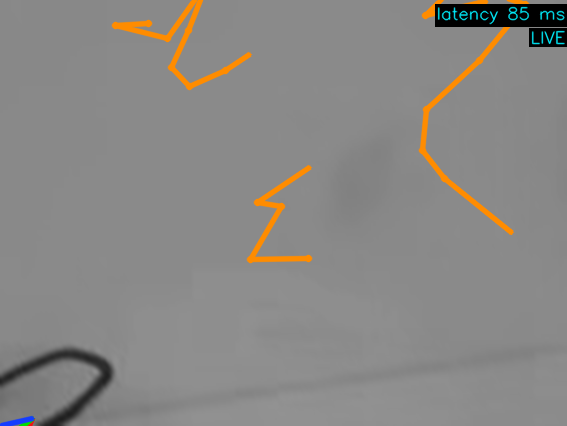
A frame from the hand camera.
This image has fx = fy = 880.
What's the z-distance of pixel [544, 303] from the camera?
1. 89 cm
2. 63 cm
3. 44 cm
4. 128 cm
2.
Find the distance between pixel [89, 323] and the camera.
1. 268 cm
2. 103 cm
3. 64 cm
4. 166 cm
3.
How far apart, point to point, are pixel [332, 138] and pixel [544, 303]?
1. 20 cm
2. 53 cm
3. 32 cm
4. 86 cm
1.
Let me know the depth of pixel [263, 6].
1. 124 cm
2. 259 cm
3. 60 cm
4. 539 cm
3.
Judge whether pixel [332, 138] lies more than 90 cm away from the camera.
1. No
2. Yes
1.
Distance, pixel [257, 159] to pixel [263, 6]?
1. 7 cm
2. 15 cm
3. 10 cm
3.
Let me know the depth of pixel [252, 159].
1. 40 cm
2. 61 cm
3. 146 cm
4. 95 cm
2.
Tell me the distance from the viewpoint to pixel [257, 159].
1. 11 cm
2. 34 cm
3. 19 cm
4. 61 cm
4.
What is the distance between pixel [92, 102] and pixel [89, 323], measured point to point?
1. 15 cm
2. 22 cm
1.
